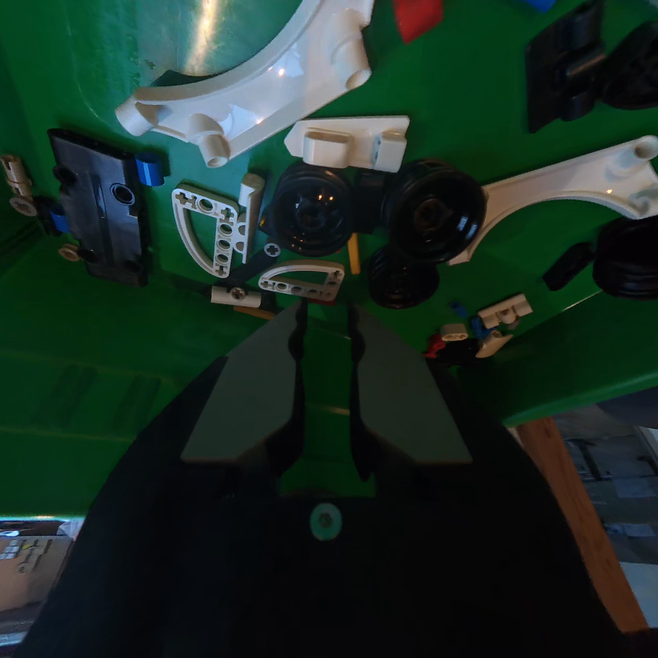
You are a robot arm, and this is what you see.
the surface at (x=130, y=284) depth from viewpoint - 12.6 cm
depth at the surface at (x=234, y=357) - 9.4 cm
camera-to-surface at (x=283, y=318) distance - 11.4 cm
the surface at (x=404, y=143) camera distance - 8.5 cm
the surface at (x=188, y=130) z-depth - 8.4 cm
lens-to-surface at (x=564, y=290) distance - 14.9 cm
